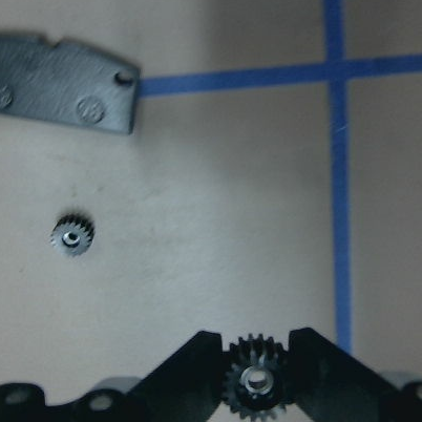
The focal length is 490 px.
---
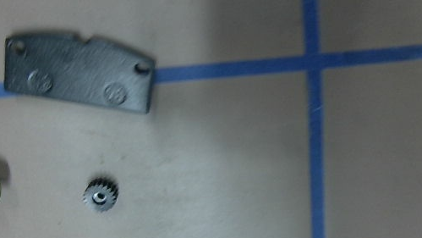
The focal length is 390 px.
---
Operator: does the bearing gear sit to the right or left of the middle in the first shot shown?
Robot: left
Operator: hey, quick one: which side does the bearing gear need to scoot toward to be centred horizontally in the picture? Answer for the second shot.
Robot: right
